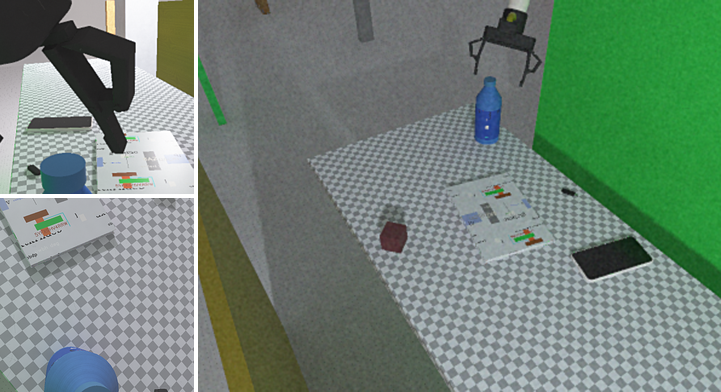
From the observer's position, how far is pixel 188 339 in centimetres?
34.5

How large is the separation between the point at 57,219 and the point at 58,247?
0.166 ft

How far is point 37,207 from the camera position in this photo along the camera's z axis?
32.2 centimetres

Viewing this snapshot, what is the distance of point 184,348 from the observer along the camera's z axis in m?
0.34

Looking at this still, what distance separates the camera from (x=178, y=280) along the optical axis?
1.198 ft

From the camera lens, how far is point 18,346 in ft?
0.92

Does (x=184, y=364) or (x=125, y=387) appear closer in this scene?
(x=125, y=387)

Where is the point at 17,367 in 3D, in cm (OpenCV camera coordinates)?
(-11.1, 10.2, 27.6)

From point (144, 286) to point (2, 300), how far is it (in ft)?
0.76

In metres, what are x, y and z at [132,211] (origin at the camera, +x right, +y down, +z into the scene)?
(0.067, -0.158, 0.375)

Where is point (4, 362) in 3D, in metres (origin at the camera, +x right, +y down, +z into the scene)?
(-0.128, 0.093, 0.273)

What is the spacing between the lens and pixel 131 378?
1.012 ft

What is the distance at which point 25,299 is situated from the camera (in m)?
0.30

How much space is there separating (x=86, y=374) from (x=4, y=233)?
26.4 cm

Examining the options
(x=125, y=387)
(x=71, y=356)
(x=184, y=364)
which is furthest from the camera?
(x=184, y=364)

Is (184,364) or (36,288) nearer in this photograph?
(36,288)

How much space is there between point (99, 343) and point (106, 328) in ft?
0.08

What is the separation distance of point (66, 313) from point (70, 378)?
159 mm

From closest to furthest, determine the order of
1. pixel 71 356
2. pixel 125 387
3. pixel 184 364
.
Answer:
pixel 71 356 < pixel 125 387 < pixel 184 364

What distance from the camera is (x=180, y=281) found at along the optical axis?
366mm

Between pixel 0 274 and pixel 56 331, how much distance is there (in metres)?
0.12

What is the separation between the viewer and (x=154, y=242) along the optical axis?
0.37 meters
